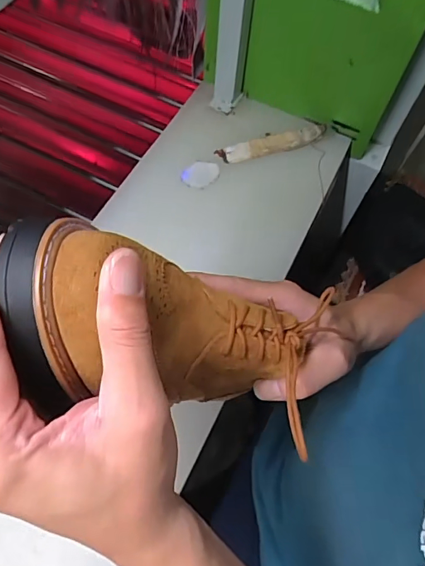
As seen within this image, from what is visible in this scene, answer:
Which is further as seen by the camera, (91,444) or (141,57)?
(141,57)

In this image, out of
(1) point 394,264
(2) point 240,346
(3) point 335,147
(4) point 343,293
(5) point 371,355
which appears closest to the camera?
(2) point 240,346

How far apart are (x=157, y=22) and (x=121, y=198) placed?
31.4 cm

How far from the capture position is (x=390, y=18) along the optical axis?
49.6 cm

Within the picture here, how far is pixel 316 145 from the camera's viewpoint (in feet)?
1.996

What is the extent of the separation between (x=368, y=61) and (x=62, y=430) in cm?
55.6

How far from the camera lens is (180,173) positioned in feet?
1.906

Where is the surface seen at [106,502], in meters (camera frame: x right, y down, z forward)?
(-0.044, 0.091, 0.184)

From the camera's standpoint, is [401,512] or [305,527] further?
[305,527]

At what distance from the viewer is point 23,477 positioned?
0.170 metres

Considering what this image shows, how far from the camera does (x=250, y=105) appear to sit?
64.0 cm

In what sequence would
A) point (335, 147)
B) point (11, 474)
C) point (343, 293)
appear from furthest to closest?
1. point (343, 293)
2. point (335, 147)
3. point (11, 474)

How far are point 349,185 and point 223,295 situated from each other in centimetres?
49.3

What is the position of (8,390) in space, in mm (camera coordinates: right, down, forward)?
(-81, 43, 176)

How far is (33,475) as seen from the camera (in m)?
0.172

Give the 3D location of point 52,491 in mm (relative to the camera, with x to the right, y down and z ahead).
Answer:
(-63, 82, 174)

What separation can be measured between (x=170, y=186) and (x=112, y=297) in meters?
0.395

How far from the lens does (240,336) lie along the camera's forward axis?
10.58 inches

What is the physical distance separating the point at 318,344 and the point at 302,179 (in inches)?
12.56

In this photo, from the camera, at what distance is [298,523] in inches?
18.18

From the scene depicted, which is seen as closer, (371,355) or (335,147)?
(371,355)

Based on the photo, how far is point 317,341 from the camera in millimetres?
333

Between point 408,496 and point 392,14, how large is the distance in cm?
48.7
